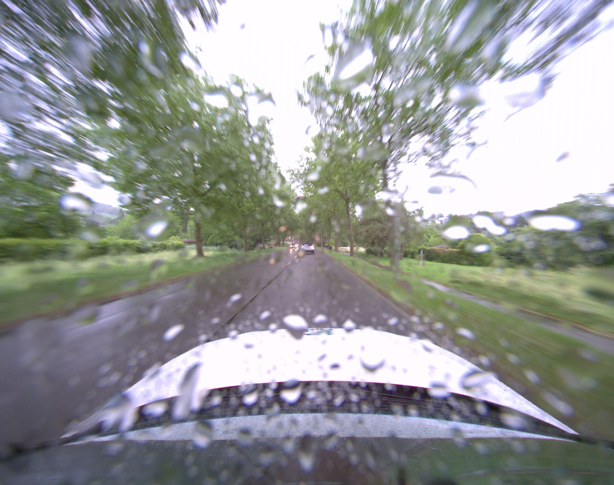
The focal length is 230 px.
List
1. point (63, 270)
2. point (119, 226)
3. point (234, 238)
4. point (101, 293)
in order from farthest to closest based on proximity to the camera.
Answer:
point (119, 226) → point (234, 238) → point (63, 270) → point (101, 293)

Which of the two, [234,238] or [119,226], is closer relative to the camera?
[234,238]

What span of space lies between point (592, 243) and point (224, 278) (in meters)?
33.5

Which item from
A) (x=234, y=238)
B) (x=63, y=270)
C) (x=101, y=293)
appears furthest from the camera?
(x=234, y=238)

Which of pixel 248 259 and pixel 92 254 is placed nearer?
pixel 248 259

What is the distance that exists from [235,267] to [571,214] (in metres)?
31.6

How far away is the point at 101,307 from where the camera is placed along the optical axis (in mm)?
6026

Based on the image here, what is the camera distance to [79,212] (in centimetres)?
2473

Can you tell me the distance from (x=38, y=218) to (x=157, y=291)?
26.7 metres

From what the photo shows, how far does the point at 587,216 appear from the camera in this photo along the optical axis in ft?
74.1

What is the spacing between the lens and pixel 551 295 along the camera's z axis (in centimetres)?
1005

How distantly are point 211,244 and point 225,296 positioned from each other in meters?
55.9

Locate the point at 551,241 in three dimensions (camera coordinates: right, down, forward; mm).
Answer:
(26629, 56, 25435)

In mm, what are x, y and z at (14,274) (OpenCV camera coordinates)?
(-17715, 1975, 13716)

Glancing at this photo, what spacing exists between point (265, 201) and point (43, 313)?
20275 millimetres

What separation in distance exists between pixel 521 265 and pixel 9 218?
5550 centimetres

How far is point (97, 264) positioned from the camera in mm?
20502

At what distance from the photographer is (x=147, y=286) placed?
776 cm

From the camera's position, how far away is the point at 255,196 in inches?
801

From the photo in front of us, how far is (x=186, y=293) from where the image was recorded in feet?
23.1

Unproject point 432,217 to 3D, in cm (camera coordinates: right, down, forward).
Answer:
(3342, -638, 6339)

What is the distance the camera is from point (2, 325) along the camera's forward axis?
4.15 metres

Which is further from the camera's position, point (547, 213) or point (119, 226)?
point (119, 226)
